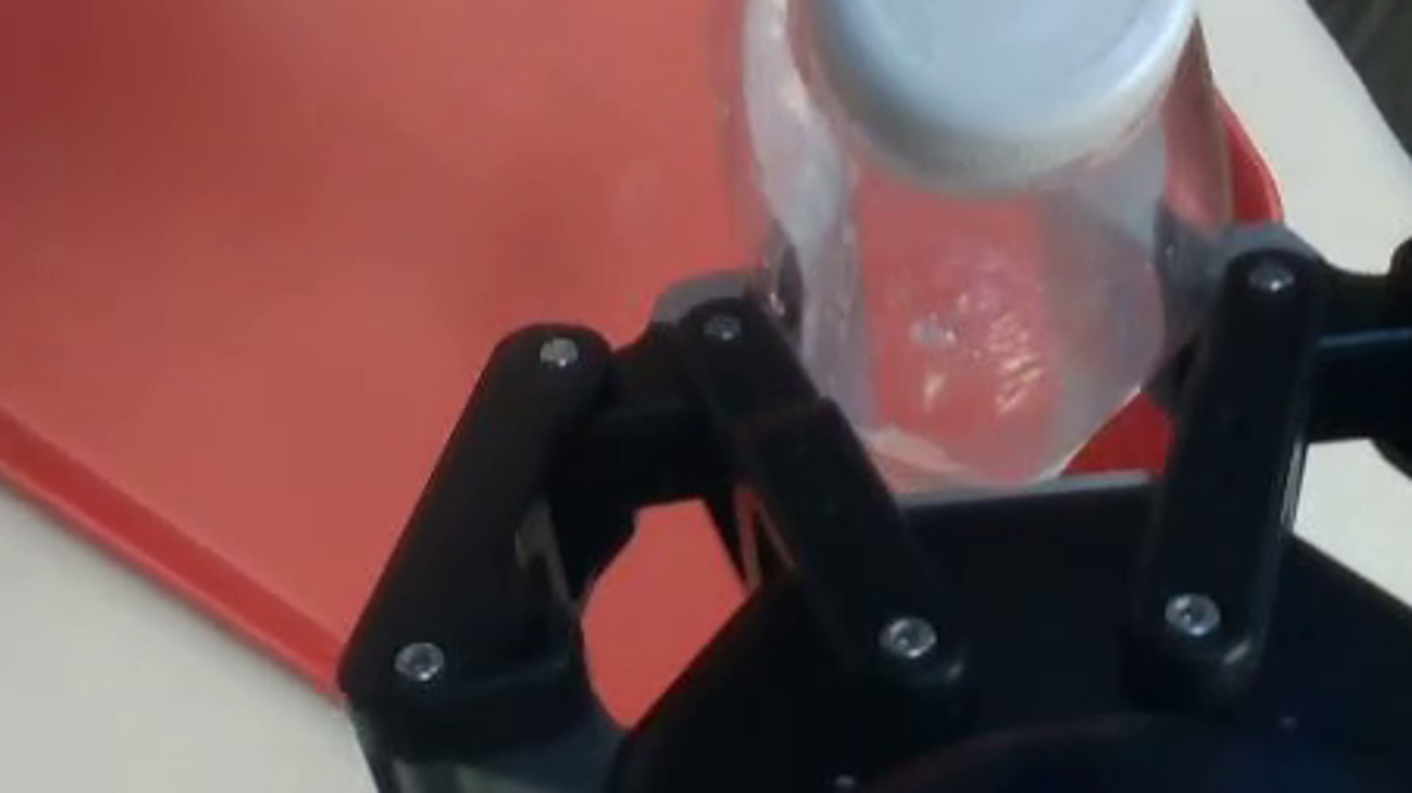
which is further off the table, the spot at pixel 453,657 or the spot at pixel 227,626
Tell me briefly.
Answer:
The one that's higher is the spot at pixel 453,657.
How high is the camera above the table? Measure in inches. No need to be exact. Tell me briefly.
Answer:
The camera is 14 inches above the table.
